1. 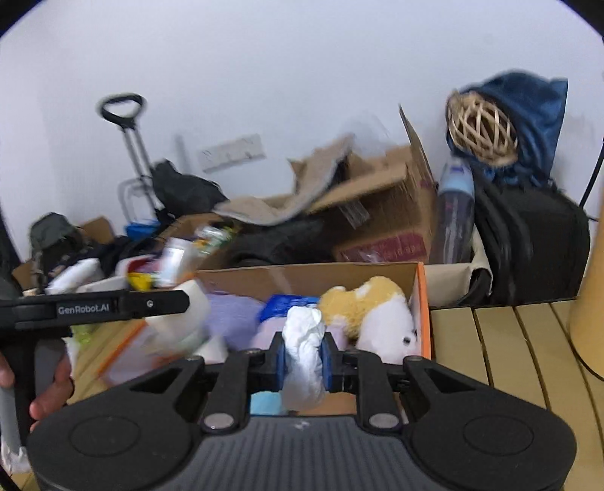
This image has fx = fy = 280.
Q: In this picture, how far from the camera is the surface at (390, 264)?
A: 309 millimeters
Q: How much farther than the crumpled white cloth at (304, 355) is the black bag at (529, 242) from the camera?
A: 139 millimeters
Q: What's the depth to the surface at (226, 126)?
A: 832 millimeters
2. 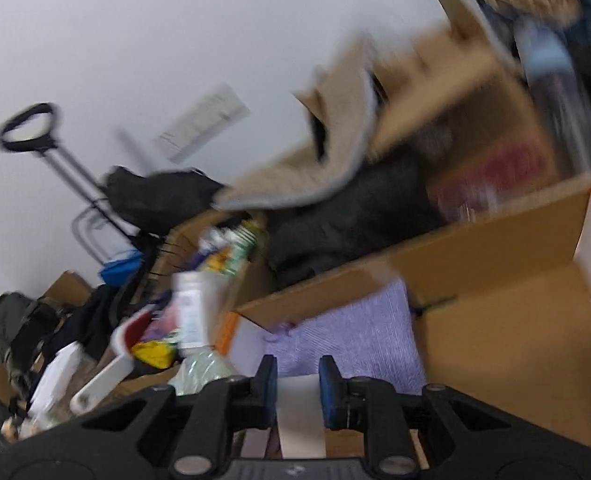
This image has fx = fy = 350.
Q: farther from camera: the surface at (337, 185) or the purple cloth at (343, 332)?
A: The surface at (337, 185)
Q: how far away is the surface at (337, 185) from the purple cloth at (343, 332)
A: 141 millimeters
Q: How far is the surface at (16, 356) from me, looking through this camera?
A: 995 millimeters
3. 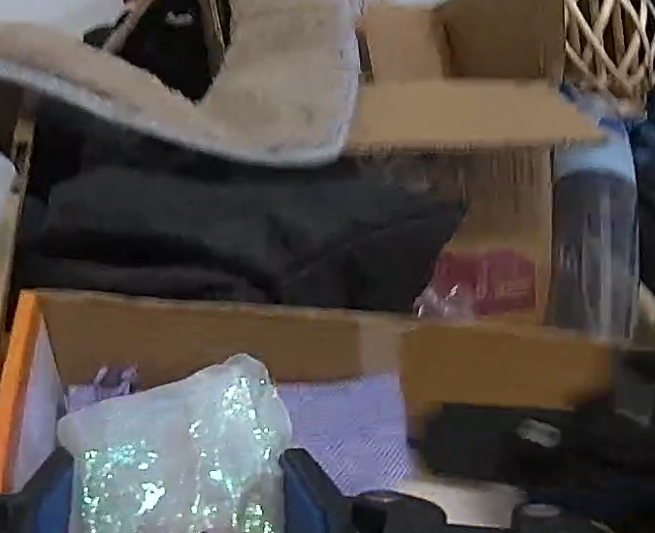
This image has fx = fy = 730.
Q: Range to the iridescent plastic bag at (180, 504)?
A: 139 millimeters
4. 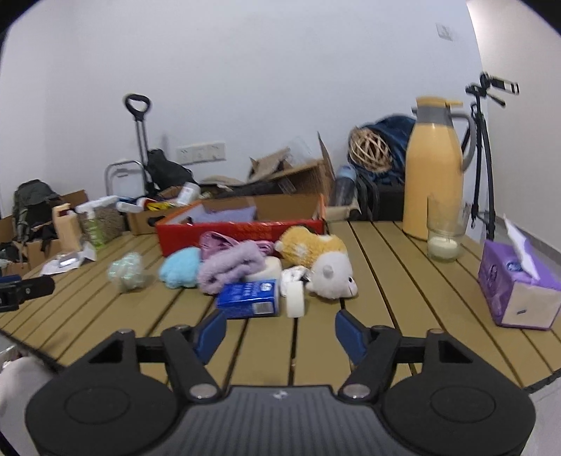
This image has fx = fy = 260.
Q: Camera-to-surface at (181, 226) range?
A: 463 millimeters
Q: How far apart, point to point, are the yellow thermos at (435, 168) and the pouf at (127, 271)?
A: 592 millimeters
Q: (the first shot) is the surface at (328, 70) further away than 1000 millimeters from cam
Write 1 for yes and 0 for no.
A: 0
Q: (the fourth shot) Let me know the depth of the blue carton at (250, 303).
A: 305 millimeters
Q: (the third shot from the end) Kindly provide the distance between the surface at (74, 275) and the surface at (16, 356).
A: 432 millimeters
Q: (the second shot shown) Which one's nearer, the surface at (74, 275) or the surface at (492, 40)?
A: The surface at (492, 40)
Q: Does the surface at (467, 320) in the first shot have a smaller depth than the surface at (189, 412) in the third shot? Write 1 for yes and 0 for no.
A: 0
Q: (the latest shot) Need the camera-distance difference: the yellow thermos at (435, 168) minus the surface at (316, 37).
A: -457 millimeters
